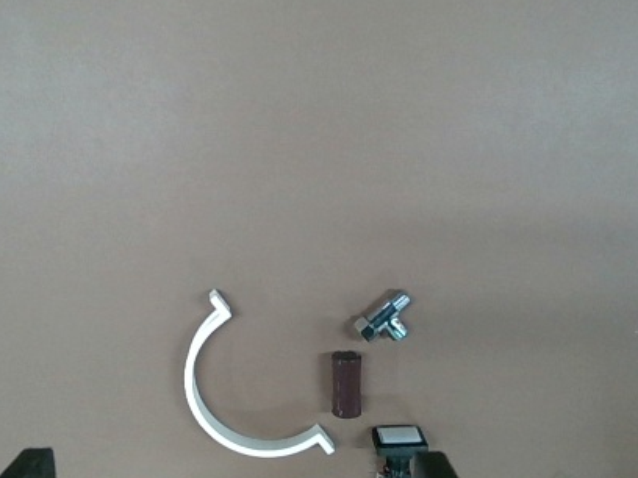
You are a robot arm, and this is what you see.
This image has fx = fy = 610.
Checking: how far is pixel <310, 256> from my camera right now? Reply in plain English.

That's 593mm.

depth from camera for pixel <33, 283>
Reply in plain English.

Estimated at 565mm.

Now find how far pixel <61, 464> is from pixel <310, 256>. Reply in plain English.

Roughly 331mm in a straight line.

